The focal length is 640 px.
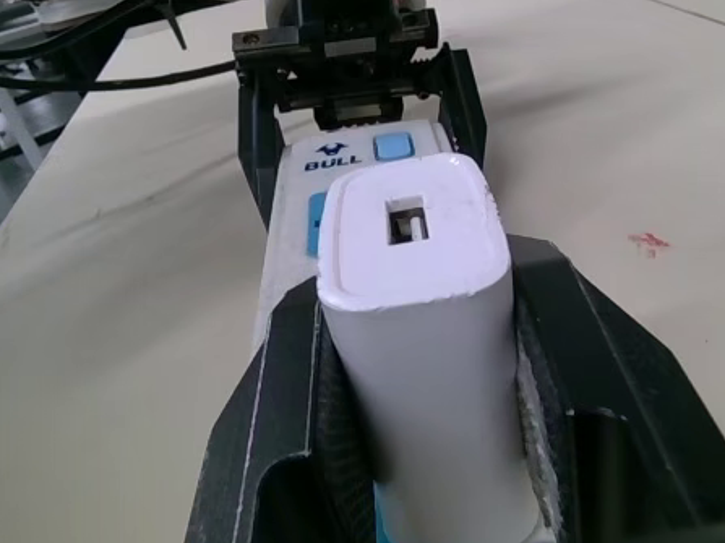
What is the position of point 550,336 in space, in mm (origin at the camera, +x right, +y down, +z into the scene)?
(20, 7, 67)

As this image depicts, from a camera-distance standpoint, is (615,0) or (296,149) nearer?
(296,149)

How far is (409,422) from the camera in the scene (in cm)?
7.6

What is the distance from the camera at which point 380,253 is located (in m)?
0.076

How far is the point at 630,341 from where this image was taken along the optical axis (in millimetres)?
66

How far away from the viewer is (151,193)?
31.6cm

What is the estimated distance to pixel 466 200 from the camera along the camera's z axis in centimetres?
8.2

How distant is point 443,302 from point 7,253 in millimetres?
288

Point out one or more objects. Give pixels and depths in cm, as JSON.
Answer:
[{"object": "white charger", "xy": [416, 329], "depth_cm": 6.9}]

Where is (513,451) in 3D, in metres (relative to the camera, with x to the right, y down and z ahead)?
(0.019, 0.023, 0.082)

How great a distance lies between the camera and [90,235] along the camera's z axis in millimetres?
293

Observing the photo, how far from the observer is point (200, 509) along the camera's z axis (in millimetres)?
62

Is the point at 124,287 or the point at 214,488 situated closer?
the point at 214,488

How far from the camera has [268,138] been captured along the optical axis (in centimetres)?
21.7

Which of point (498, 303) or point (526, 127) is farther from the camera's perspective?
point (526, 127)

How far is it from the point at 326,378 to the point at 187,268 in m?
0.190

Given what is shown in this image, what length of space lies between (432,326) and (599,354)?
0.017 m

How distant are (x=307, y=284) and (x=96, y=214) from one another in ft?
0.836
